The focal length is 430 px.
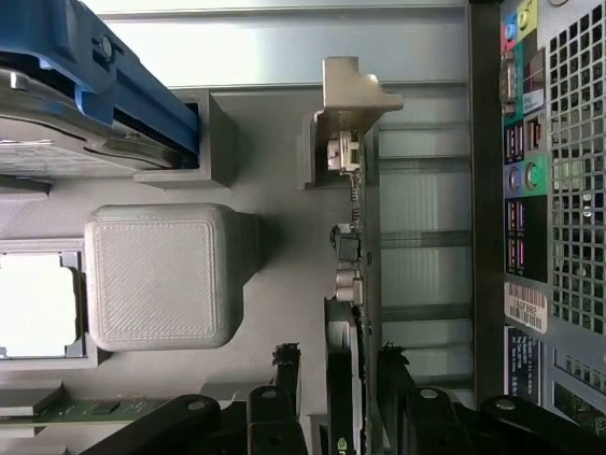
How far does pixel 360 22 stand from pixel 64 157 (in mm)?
158

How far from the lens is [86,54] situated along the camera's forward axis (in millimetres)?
87

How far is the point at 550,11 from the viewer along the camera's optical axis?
0.17 m

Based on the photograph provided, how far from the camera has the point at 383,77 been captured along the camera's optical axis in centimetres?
22.1

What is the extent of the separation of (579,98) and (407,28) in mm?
102

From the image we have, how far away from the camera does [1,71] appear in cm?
7.6

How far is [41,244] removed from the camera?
8.26 inches

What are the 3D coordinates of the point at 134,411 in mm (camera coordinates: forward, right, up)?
(205, -82, -90)

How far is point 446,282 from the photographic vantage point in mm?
225

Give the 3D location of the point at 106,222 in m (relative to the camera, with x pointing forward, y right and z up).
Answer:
(0.081, -0.037, 0.001)

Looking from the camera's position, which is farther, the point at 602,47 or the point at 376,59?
the point at 376,59

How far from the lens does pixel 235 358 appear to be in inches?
8.74

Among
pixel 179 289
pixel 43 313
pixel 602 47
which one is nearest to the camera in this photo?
pixel 179 289

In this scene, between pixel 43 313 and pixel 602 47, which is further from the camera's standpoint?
pixel 43 313

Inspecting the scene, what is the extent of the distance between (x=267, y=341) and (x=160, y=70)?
6.01 inches

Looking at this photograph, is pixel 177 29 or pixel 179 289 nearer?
pixel 179 289

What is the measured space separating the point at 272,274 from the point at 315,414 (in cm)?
7.8

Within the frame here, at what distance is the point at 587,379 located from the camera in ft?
0.57

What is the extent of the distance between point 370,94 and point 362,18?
13.3cm

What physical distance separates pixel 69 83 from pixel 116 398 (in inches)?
7.31

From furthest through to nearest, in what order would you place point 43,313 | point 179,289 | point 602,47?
point 43,313, point 602,47, point 179,289

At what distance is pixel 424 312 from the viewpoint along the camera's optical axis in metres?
0.23

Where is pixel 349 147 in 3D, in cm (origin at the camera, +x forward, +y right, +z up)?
(14.2, 1.6, 2.7)
